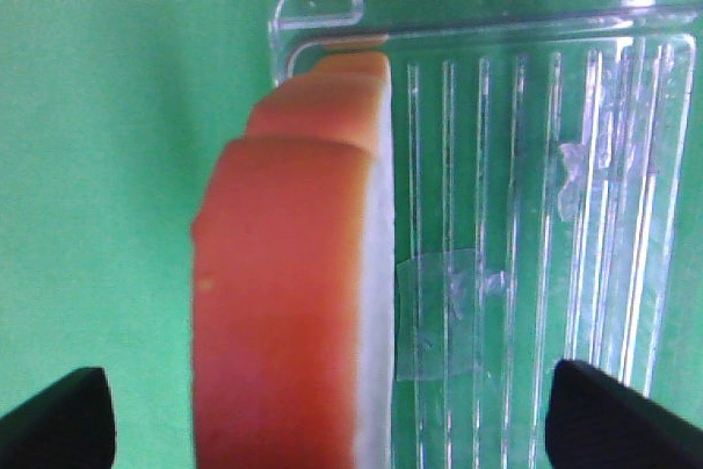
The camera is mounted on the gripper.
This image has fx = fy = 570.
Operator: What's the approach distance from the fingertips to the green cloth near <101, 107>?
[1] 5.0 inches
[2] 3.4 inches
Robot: [2]
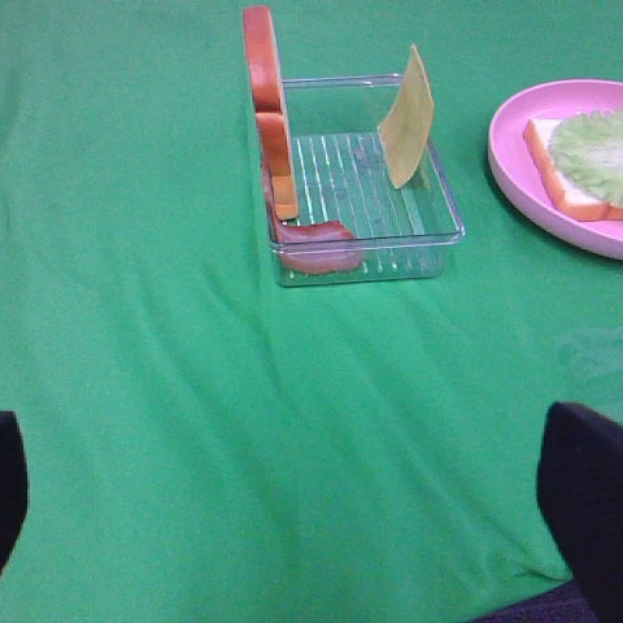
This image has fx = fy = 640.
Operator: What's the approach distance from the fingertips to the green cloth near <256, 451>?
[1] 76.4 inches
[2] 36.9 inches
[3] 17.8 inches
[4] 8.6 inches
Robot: [4]
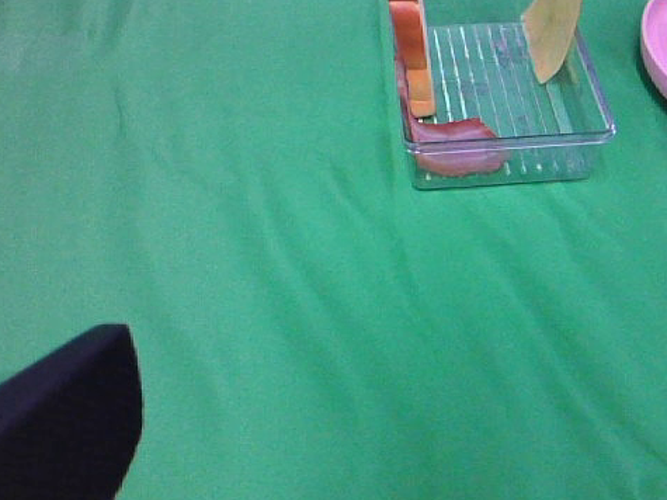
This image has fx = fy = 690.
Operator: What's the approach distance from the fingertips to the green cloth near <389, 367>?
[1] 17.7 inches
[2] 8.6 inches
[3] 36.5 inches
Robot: [2]
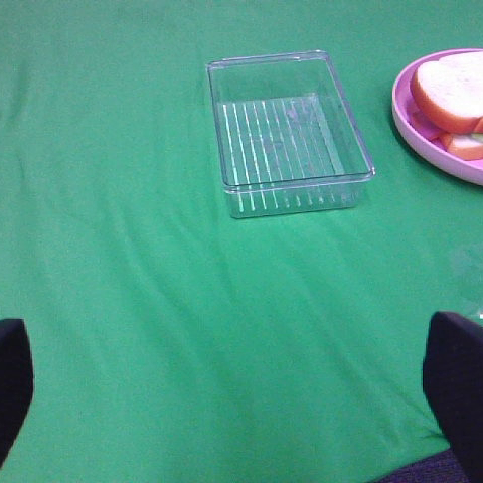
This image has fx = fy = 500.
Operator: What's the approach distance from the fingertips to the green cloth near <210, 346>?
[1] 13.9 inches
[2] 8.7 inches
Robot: [2]
